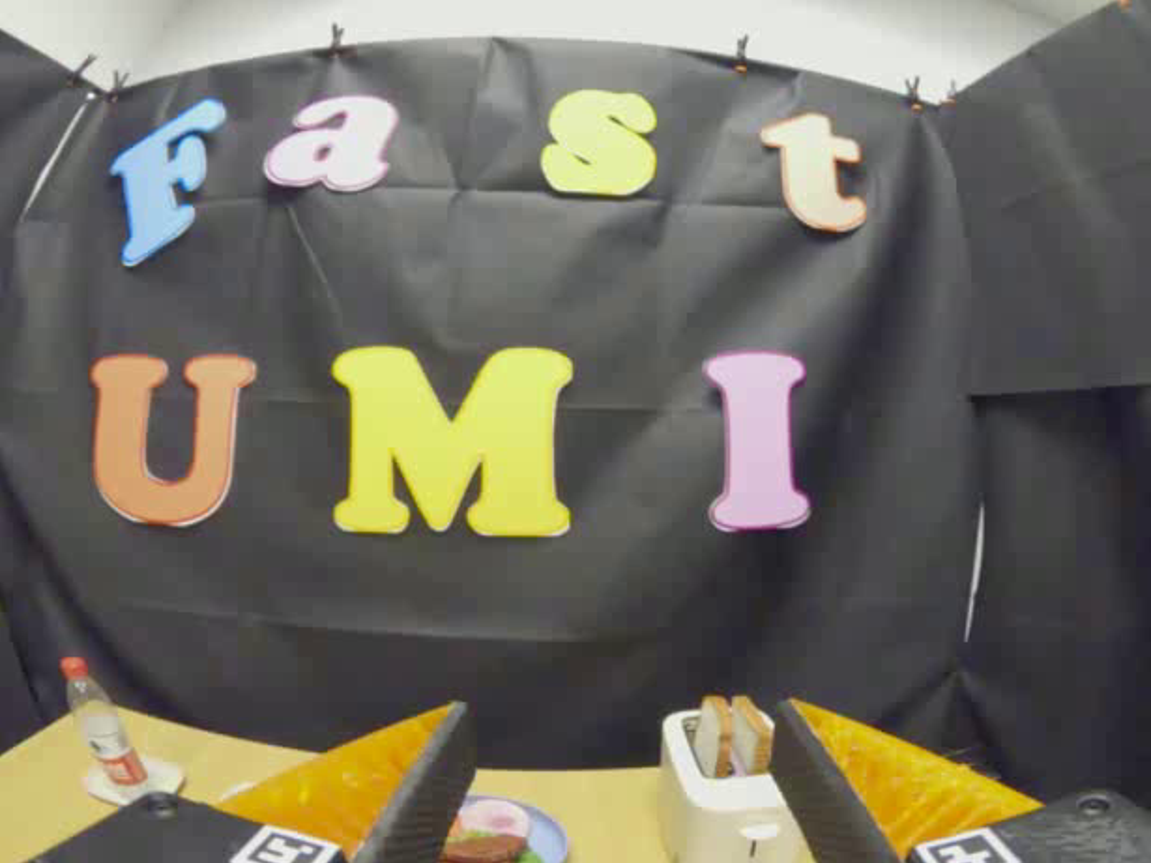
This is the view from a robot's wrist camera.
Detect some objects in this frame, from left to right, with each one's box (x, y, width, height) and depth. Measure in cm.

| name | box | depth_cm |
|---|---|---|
| yellow letter | [331, 346, 242, 191] | 85.2 |
| yellow letter | [541, 90, 116, 107] | 92.1 |
| bread slice | [692, 695, 40, 82] | 54.8 |
| bread slice | [730, 695, 43, 80] | 52.7 |
| orange letter | [760, 112, 107, 120] | 97.7 |

